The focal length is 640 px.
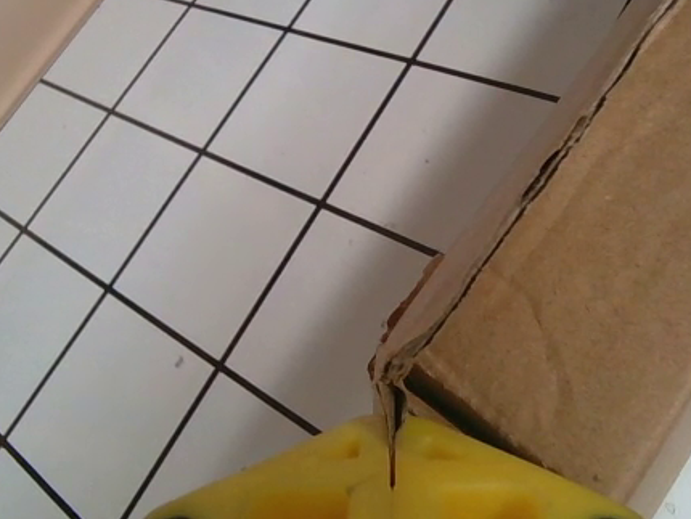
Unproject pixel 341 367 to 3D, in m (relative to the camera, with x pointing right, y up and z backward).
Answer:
(-0.002, -0.050, -0.304)

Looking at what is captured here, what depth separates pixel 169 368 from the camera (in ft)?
1.127

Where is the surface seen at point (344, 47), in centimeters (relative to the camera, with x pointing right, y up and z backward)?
(0.0, 13.1, -38.5)

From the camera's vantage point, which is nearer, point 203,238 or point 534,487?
point 534,487

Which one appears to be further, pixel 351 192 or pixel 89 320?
pixel 89 320

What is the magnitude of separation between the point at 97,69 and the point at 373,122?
24.7 centimetres

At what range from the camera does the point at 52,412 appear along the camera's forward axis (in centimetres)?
36.4

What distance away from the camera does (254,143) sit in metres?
0.383

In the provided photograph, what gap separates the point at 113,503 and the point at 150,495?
0.022 m

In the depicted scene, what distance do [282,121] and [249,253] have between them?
3.40 inches

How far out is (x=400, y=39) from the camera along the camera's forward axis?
370 millimetres

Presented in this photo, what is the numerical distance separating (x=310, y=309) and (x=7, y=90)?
14.04 inches

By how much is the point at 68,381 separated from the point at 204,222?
4.59 inches

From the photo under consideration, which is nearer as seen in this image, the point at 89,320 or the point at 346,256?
the point at 346,256

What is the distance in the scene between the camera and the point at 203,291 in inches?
13.95

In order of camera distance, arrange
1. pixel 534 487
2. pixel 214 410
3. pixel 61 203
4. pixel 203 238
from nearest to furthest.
pixel 534 487 < pixel 214 410 < pixel 203 238 < pixel 61 203

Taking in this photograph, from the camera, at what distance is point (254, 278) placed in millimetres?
344

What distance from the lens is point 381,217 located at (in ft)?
1.072

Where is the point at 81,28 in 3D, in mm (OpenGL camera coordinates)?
(-213, 187, -512)

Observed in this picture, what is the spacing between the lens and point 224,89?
0.414 m

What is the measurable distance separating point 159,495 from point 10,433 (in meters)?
0.113

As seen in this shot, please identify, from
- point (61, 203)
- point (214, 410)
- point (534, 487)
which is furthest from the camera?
point (61, 203)

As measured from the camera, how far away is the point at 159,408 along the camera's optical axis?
1.102 ft
